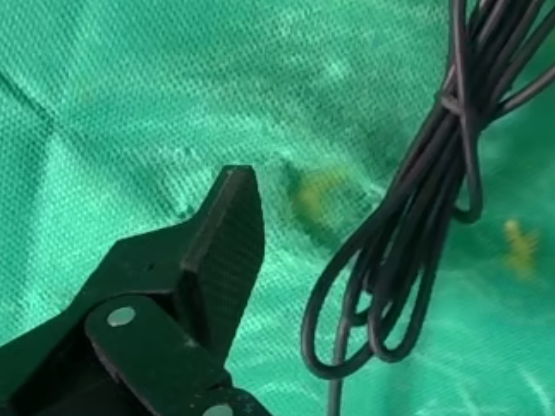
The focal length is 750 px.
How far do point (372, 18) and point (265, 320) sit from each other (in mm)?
82

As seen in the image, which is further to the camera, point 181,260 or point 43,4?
point 43,4

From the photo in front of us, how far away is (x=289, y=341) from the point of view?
20.4 cm

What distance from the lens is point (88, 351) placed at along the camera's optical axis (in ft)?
0.365

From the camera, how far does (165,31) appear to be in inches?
7.02

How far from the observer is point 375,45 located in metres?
0.178

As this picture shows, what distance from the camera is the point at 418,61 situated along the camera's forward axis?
0.179 meters

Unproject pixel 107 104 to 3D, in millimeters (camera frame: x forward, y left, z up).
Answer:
(184, 38, 24)

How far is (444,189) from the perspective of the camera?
179 millimetres

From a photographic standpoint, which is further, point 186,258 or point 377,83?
point 377,83

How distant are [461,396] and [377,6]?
0.111 m

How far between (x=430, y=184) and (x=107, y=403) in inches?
3.78

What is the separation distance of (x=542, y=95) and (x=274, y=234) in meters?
0.077

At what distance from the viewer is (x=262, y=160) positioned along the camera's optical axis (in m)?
0.188

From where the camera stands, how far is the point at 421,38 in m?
0.177

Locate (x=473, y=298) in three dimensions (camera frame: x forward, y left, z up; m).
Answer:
(0.200, -0.053, -0.025)

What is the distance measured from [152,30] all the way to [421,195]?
0.239 ft

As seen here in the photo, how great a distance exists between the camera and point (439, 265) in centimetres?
19.7

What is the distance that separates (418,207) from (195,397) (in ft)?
0.332

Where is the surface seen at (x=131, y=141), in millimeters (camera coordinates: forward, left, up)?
(187, 33, 16)

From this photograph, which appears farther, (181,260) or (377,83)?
(377,83)
